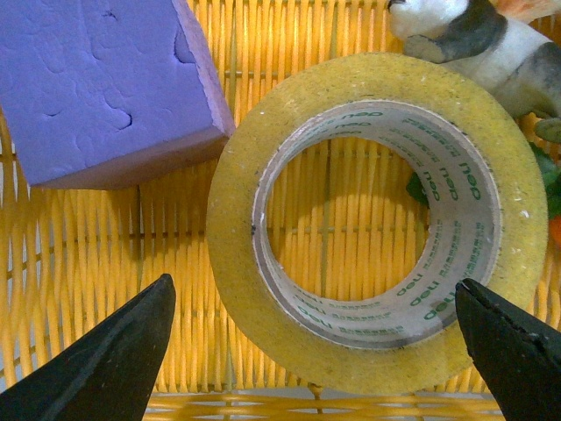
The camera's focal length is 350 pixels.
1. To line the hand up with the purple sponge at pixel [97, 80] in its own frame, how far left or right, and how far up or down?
The alignment correction needed for the purple sponge at pixel [97, 80] in gripper coordinates is 60 millimeters to the left and 53 millimeters up.
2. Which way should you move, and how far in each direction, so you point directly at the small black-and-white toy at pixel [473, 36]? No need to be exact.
Aiming the tool tip at the small black-and-white toy at pixel [473, 36] without moving forward requires 62 millimeters to the right and 63 millimeters up.
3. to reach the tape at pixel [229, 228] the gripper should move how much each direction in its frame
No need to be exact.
In gripper coordinates, the offset from the fingertips to the tape at pixel [229, 228] is 25 millimeters to the left, 11 millimeters up and 16 millimeters forward.
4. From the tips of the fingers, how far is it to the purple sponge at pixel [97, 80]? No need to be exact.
The separation between the fingertips and the purple sponge at pixel [97, 80] measures 85 millimeters.
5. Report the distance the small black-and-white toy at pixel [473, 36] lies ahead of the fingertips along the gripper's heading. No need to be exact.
Looking down the gripper's axis, the fingertips are behind the small black-and-white toy at pixel [473, 36] by 65 millimeters.
